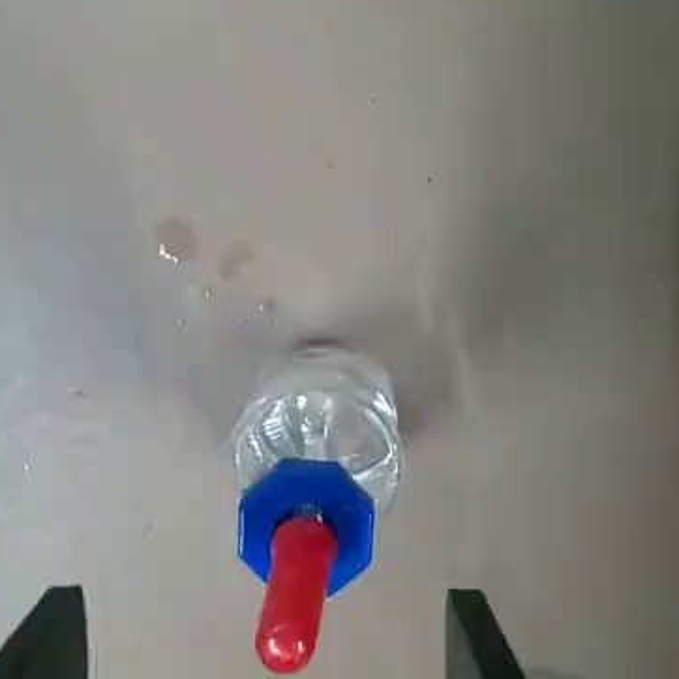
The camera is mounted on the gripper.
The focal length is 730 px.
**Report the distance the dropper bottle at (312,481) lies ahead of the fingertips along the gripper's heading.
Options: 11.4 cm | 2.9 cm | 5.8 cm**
2.9 cm

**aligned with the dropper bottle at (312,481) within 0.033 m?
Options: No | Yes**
Yes

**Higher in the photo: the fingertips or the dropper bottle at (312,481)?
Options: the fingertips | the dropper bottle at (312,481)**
the dropper bottle at (312,481)

